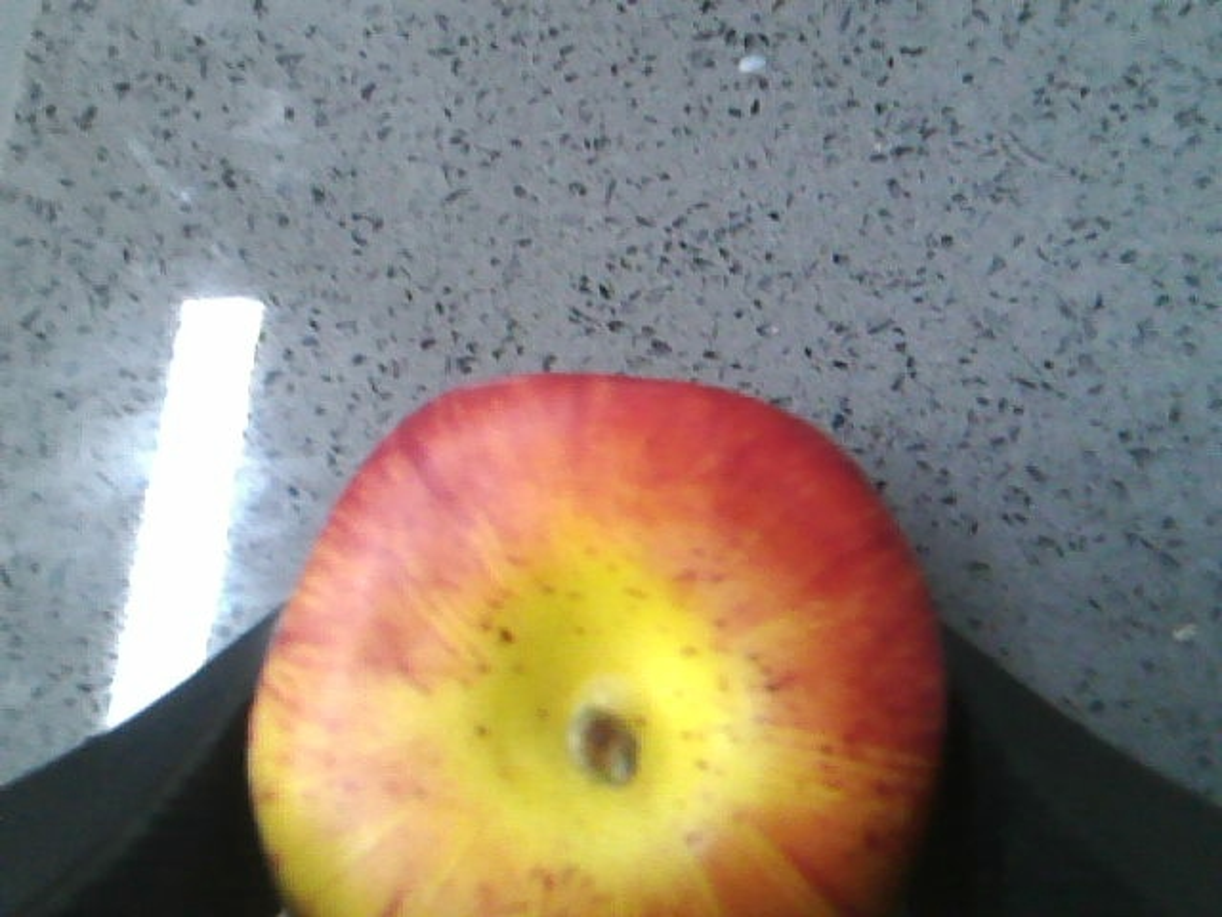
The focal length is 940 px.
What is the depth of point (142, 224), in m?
0.163
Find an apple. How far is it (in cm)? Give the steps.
Pixel: (602, 669)
Edge pixels: (272, 644), (940, 644)
Apparent span = 940 - 272 = 668 px
Actual span: about 5.9 cm
Depth = focal length * actual span / apparent span = 940 * 5.9 / 668 = 8.3 cm
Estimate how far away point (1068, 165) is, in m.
0.160
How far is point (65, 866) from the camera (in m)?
0.067
